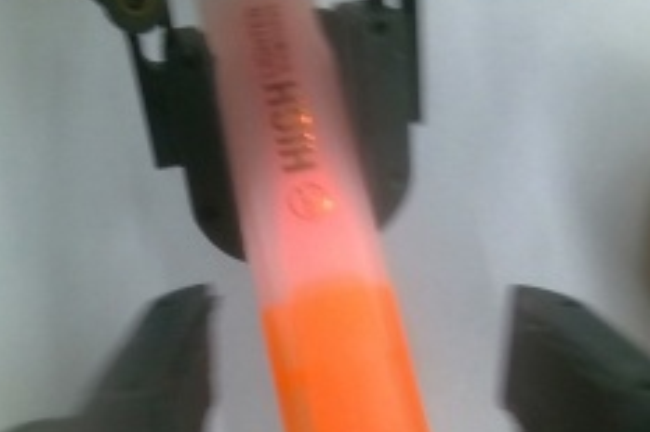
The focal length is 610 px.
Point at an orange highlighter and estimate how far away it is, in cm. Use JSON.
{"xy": [350, 399], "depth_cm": 8.6}
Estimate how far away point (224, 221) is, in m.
0.11
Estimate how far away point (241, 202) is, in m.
0.11
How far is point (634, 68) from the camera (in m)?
0.19
